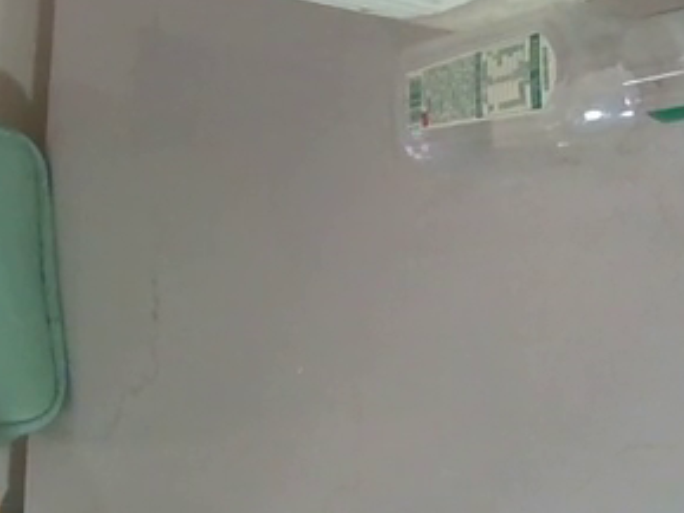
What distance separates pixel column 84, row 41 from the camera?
Approximately 77 cm
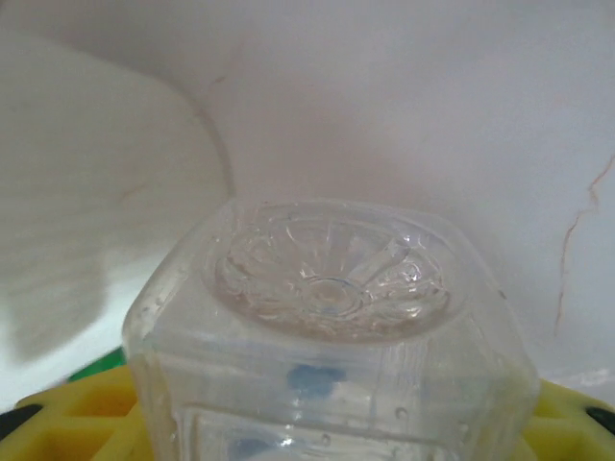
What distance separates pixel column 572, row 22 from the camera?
Approximately 19 cm
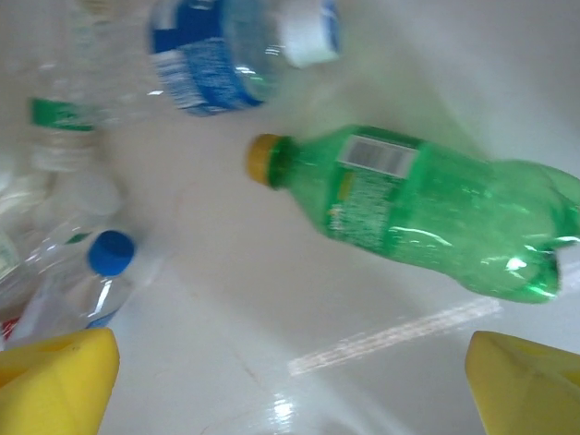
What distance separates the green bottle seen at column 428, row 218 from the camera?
Approximately 15 cm
